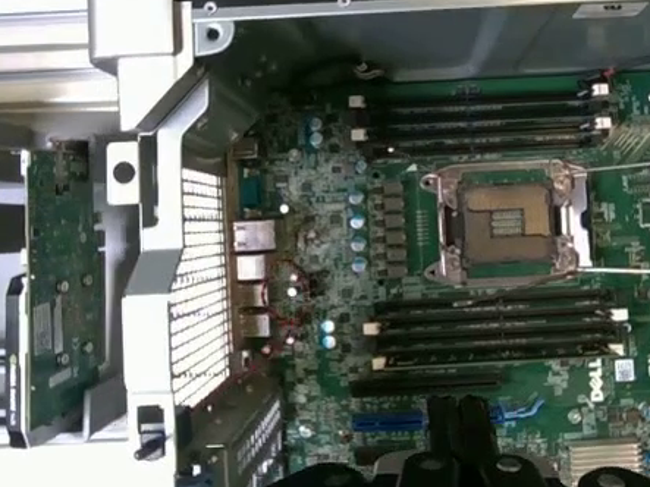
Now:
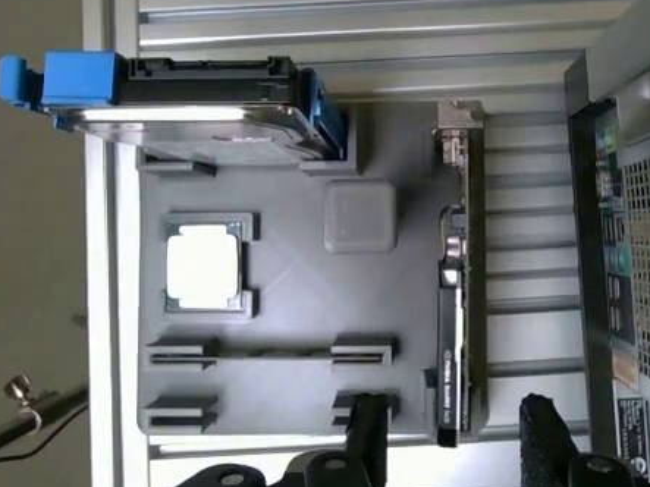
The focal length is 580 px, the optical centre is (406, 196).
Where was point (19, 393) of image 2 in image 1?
out of view
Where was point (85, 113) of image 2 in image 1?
out of view
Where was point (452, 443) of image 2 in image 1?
[22, 445]
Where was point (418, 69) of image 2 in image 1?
[86, 79]
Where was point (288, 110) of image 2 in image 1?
out of view
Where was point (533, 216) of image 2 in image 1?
hidden
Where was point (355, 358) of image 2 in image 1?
out of view
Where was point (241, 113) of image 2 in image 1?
out of view
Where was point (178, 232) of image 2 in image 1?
out of view
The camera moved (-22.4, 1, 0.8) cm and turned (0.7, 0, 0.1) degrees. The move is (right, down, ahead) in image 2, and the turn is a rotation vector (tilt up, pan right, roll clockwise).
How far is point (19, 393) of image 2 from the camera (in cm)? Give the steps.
Same point in image 1: out of view, so can't triangulate
Depth by eye ≈ 54.4 cm
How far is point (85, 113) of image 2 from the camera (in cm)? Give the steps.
Same point in image 1: out of view, so can't triangulate
Depth by eye ≈ 22.2 cm
